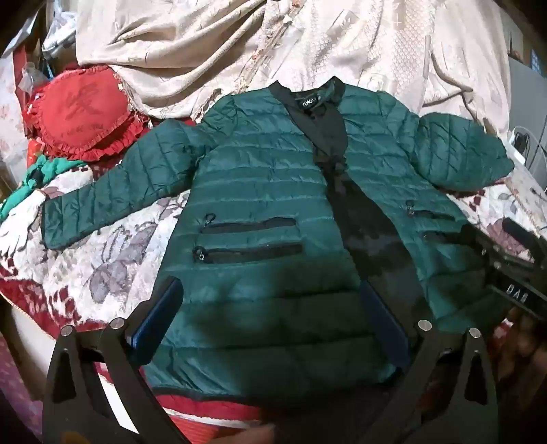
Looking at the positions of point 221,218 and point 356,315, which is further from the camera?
point 221,218

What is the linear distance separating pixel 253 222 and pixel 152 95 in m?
0.465

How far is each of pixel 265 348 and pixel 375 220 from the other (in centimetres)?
18.4

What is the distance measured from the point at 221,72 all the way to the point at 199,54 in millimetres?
85

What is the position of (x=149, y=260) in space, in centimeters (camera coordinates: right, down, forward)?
(-15.6, 4.6, 23.7)

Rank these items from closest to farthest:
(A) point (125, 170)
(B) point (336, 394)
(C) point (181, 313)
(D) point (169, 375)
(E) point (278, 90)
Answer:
(B) point (336, 394), (D) point (169, 375), (C) point (181, 313), (A) point (125, 170), (E) point (278, 90)

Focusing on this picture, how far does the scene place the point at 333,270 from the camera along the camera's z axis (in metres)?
0.179

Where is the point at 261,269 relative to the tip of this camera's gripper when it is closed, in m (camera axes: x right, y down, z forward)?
(-0.009, 0.007, 0.061)

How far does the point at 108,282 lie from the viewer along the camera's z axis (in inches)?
8.22

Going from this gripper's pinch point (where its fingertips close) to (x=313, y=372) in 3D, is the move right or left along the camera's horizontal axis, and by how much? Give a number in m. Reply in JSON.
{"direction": "right", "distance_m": 0.029}

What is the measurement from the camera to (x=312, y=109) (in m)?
0.390

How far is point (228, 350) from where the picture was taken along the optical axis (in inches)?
5.48

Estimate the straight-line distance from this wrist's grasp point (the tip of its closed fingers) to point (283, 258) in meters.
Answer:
0.068

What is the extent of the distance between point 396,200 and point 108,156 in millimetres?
645

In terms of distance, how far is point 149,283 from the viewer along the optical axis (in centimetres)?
21.6

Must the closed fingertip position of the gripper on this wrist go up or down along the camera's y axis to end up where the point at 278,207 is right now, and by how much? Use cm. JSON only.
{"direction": "up", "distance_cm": 5.5}

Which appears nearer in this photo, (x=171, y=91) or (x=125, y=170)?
(x=125, y=170)

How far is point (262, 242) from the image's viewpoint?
218 millimetres

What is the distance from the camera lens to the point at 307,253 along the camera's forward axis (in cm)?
19.8

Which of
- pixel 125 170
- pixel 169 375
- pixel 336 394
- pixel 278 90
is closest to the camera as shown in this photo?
pixel 336 394

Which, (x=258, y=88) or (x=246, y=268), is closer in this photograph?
(x=246, y=268)

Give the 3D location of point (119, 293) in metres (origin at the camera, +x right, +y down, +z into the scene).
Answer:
(-0.185, 0.084, 0.198)

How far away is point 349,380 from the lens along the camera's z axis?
11.0cm

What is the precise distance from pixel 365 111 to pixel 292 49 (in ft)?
0.805

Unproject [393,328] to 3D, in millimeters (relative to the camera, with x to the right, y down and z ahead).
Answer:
(51, 43, 69)

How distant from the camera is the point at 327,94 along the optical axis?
0.389 meters

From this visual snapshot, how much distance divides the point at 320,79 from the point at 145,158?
1.416 ft
